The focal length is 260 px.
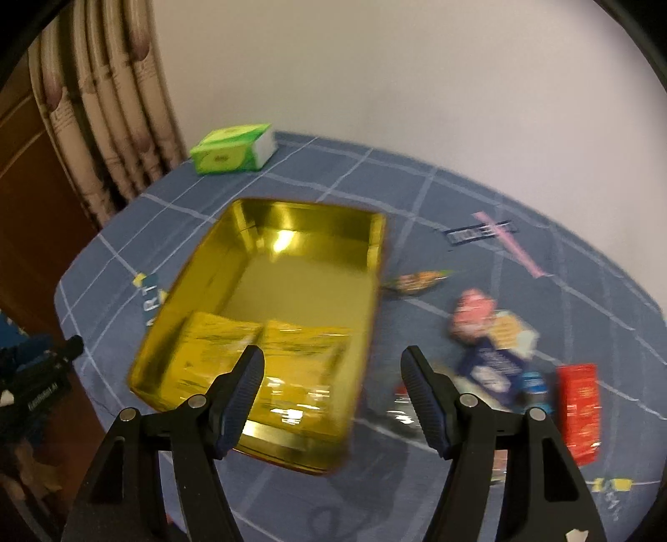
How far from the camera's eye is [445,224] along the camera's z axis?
1.025 ft

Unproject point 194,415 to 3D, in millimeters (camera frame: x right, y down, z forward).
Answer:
(-43, 41, 64)

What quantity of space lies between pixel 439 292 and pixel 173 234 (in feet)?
1.161

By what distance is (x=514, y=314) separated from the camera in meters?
0.231

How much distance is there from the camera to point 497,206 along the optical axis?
0.342 m

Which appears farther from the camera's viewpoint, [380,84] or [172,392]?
[380,84]

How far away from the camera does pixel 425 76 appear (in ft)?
0.974

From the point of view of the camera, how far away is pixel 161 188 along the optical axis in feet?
1.319

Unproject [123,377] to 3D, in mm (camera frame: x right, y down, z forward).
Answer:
(-221, 99, 191)

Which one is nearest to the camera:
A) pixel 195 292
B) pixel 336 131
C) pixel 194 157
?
pixel 195 292

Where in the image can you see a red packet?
[580, 413]

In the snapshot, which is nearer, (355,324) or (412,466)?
(412,466)

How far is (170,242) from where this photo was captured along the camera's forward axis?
0.303 metres

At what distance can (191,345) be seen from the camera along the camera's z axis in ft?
0.671

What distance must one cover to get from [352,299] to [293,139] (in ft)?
1.326

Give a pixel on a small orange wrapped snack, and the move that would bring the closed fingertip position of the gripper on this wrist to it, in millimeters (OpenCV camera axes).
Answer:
(417, 279), offset (80, -40, 108)

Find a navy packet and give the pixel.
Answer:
(496,371)

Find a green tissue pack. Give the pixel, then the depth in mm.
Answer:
[231,148], 362 mm

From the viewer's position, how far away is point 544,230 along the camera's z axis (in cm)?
31.3

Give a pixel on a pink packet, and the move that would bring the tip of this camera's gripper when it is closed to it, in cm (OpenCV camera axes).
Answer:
[471,321], offset (12.4, -0.2, 7.6)

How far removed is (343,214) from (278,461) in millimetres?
230

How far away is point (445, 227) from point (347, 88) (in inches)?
12.64
